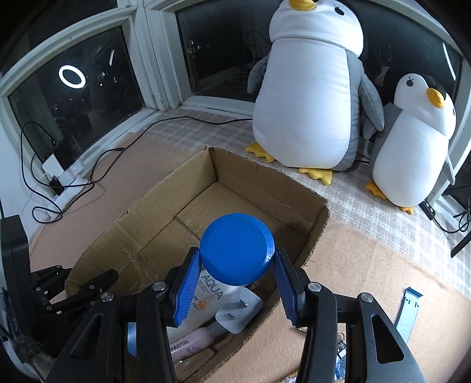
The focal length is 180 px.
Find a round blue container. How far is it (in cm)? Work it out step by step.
Position in the image: (236, 246)
Opposite edges: (224, 283), (248, 215)
Apparent span = sqrt((248 - 224)^2 + (283 - 215)^2) = 72 px
Actual span: about 4.7 cm
Distance = focal length * actual span / apparent span = 180 * 4.7 / 72 = 11.8 cm
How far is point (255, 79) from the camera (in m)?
0.25
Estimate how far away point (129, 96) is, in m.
0.40
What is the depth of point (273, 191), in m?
0.20
